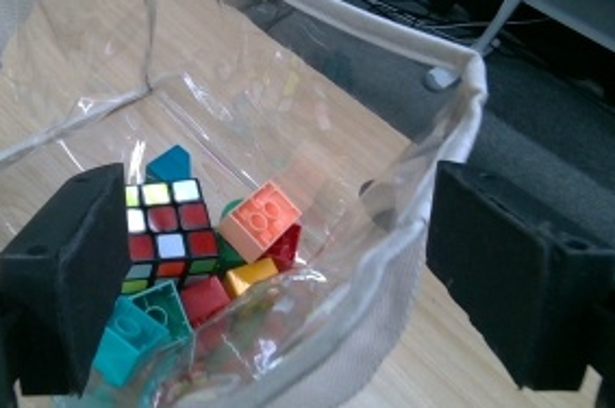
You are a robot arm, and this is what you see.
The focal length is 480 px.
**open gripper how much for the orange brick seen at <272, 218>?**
It's about 32 millimetres across.

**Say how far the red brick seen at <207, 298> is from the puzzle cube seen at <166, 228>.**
Around 48 millimetres.

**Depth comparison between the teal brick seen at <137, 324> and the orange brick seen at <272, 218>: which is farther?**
I think the orange brick.

